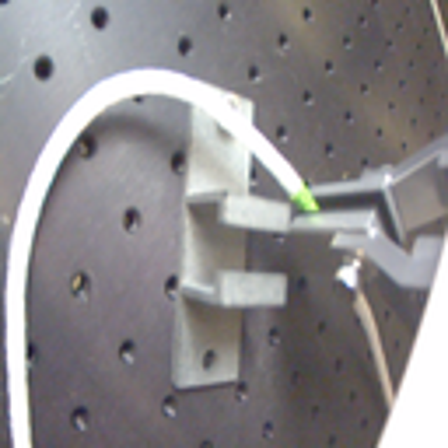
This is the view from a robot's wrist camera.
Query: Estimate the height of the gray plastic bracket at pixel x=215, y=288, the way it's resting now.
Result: 28 millimetres
